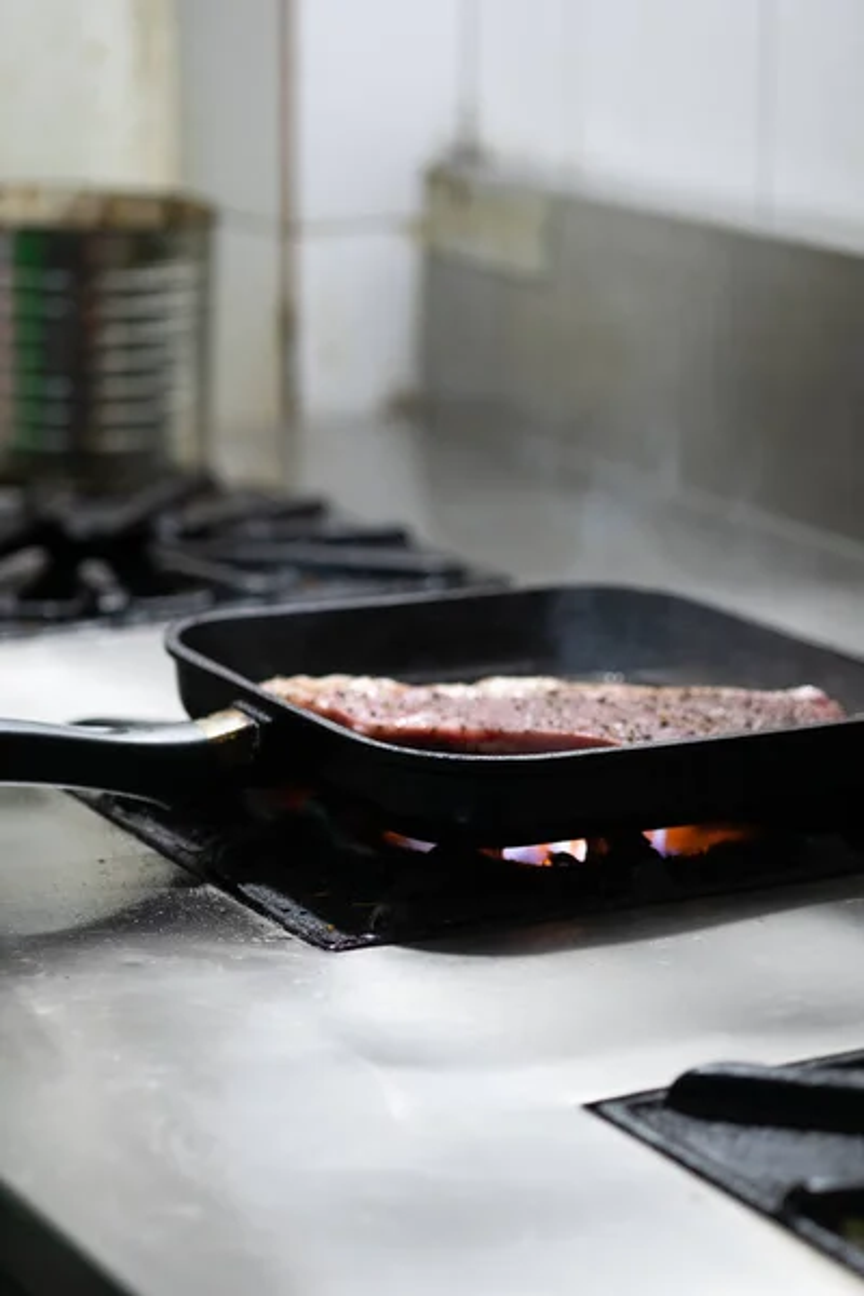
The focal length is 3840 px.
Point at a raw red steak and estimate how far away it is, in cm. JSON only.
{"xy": [545, 713], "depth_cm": 133.9}
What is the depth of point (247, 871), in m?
1.279
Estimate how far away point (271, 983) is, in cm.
118.7
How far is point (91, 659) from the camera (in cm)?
158.8
